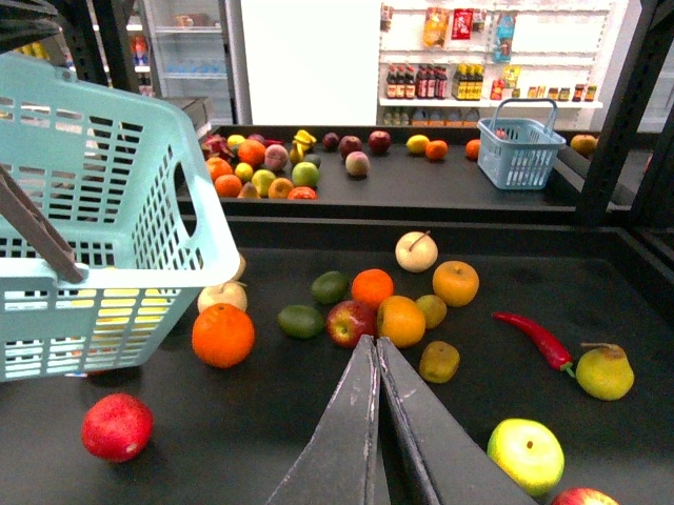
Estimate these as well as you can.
**need distance the pear at pixel (603, 370) to the red chili at pixel (537, 338)
I need it in cm.**
about 12.0 centimeters

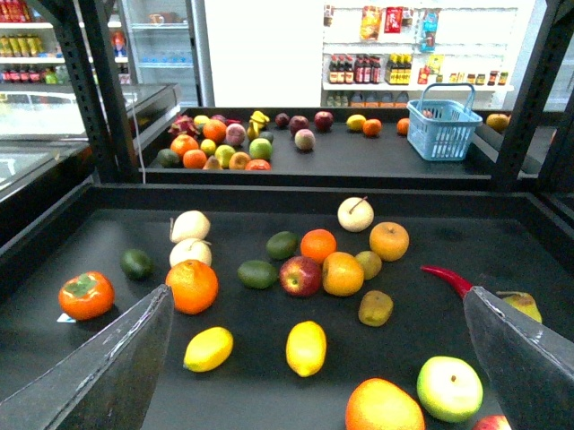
**need distance the green apple at pixel (448, 388) to the red apple at pixel (300, 275)
I need it in cm.**
about 30.4 centimeters

